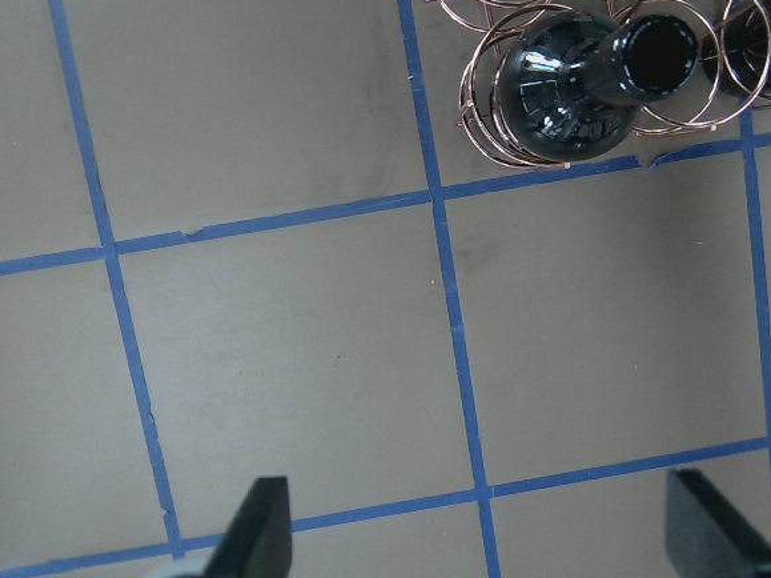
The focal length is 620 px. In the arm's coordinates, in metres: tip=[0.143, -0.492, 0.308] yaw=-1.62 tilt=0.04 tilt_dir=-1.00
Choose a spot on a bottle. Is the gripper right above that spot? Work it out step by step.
Bottle: at (577, 77)
Going straight down, the gripper lands at: (433, 305)
Offset right in the picture ~ 0.056 m
Offset up in the picture ~ 0.127 m
Picture right, in the arm's axes = (cos(yaw), sin(yaw)) = (cos(-1.62), sin(-1.62)) = (-0.049, -0.999)
Picture up, in the arm's axes = (-sin(yaw), cos(yaw)) = (0.999, -0.049)
Move = offset right * picture right + offset up * picture up = 0.056 * (-0.049, -0.999) + 0.127 * (0.999, -0.049) = (0.124, -0.062) m
New position = tip + move = (0.143, -0.492) + (0.124, -0.062) = (0.267, -0.554) m
Length of the move = sqrt(0.124**2 + (-0.062)**2) = 0.139 m
Lined up (within 0.02 m)? 0.139 >= 0.02, so no
